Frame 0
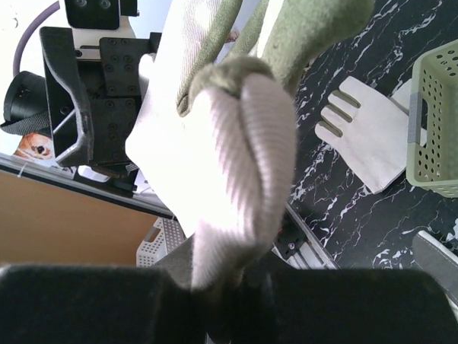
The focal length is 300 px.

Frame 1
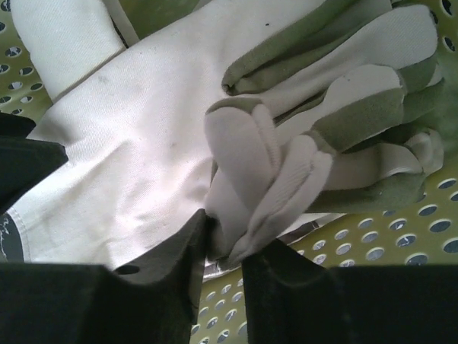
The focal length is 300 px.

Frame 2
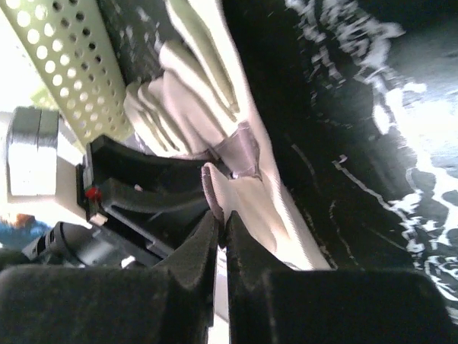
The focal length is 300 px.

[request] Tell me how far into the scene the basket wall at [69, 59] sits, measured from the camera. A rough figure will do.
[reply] Looks like 29 cm.
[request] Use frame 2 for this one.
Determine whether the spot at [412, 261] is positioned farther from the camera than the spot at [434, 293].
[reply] Yes
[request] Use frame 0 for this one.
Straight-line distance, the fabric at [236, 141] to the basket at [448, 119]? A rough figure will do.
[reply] They're about 53 cm apart.
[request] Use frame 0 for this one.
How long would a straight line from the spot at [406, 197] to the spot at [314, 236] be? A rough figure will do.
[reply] Close to 19 cm.
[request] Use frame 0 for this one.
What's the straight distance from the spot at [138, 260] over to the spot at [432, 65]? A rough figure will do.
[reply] ~104 cm
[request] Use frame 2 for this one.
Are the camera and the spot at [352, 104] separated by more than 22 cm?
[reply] No
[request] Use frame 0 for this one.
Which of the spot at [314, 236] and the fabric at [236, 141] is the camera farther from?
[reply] The spot at [314, 236] is the more distant one.
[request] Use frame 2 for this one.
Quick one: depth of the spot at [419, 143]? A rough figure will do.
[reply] It's 14 cm away.
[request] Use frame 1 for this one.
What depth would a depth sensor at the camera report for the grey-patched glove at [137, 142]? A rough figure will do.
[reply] Roughly 16 cm.
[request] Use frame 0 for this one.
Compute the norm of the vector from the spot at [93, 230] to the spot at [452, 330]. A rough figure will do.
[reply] Looks like 110 cm.
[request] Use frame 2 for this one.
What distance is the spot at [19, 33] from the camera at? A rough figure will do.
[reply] About 25 cm from the camera.
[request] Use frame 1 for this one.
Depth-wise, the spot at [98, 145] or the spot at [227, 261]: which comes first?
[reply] The spot at [227, 261], I think.
